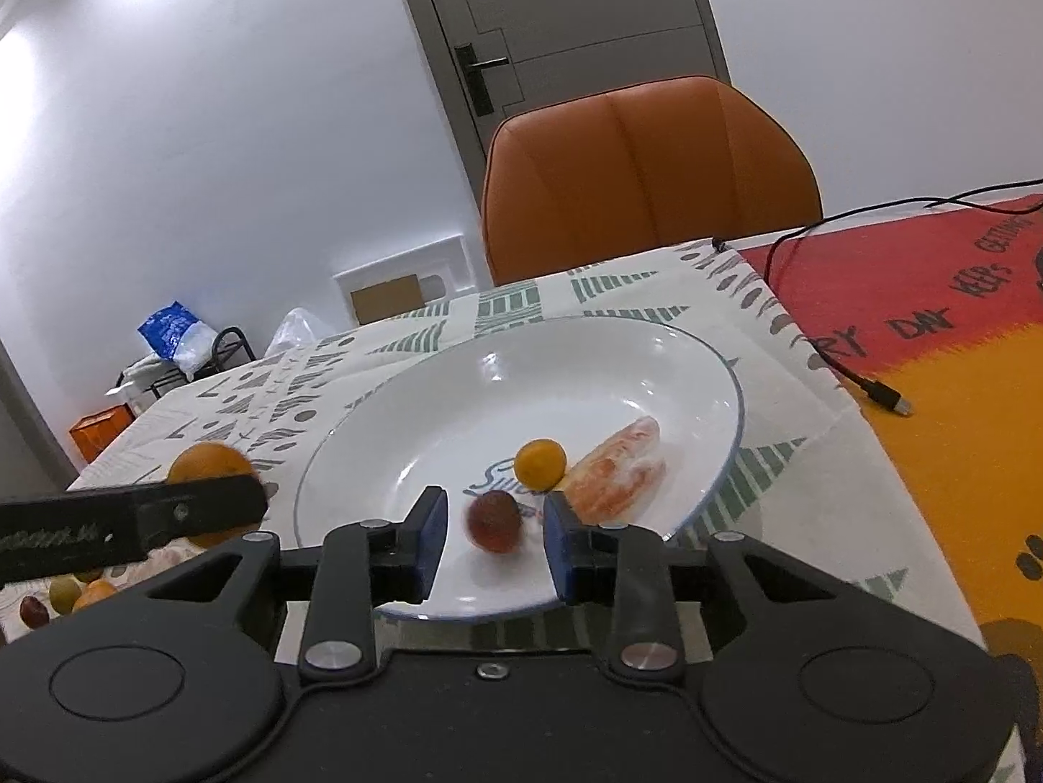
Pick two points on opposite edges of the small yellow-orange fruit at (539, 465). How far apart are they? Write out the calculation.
Real size ~ 2.5 cm
Edge pixels: (521, 484), (560, 445)
Size in pixels = sqrt((560 - 521)**2 + (484 - 445)**2) = 55 px
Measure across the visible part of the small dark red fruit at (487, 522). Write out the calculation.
Real size ~ 2.2 cm
Edge pixels: (465, 522), (522, 522)
Size in pixels = 522 - 465 = 57 px
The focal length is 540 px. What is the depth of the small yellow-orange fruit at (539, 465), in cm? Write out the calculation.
Depth = focal length * real size / size in pixels = 540 * 2.5 / 55 = 24.5 cm
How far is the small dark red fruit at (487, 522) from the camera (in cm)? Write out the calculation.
Depth = focal length * real size / size in pixels = 540 * 2.2 / 57 = 20.8 cm
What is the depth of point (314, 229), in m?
1.71
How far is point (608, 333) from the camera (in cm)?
28.8
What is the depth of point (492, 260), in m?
0.66
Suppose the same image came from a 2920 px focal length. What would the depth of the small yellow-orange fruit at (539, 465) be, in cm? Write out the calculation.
Depth = focal length * real size / size in pixels = 2920 * 2.5 / 55 = 132.7 cm
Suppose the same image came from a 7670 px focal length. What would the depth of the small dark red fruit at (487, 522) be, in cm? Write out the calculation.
Depth = focal length * real size / size in pixels = 7670 * 2.2 / 57 = 296.0 cm
